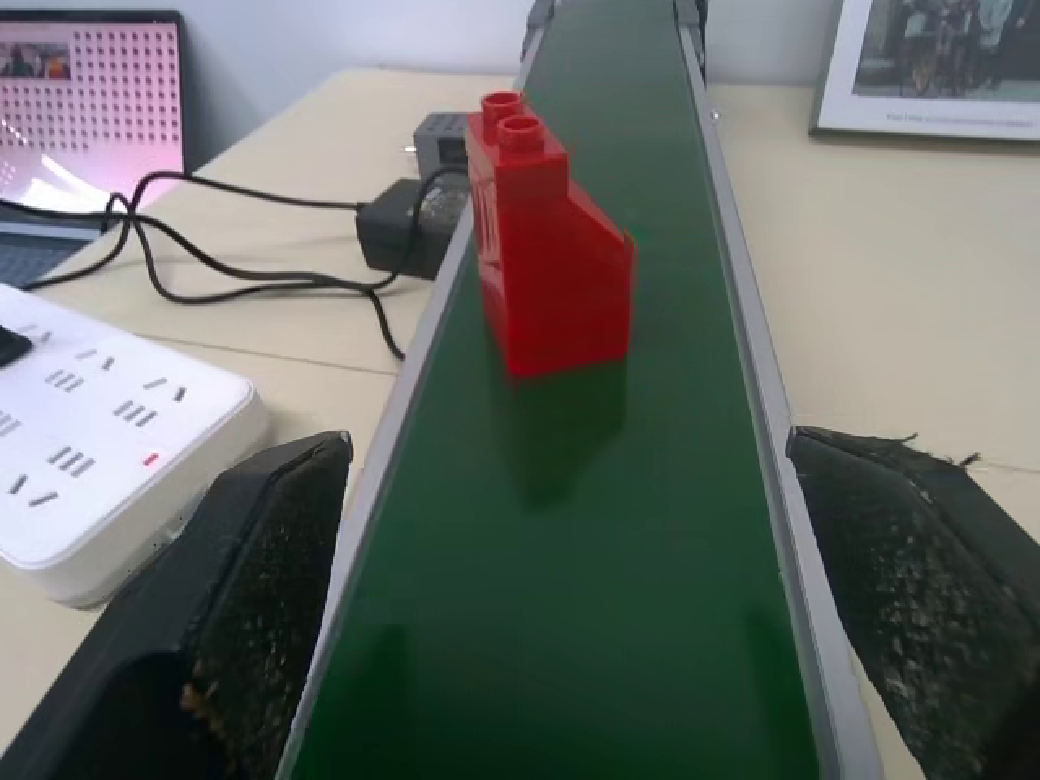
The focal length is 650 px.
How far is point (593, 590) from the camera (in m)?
0.120
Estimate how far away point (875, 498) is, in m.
0.077
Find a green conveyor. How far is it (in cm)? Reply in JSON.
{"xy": [585, 537], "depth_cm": 12.9}
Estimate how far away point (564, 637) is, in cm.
11.3
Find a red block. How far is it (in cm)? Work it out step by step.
Pixel: (543, 246)
Endpoints: (543, 124), (568, 370)
Apparent size = sqrt((568 - 543)^2 + (370 - 124)^2) = 247 px
Real size ≈ 6.0 cm
Distance = focal length * real size / apparent size = 650 * 6.0 / 247 = 15.8 cm
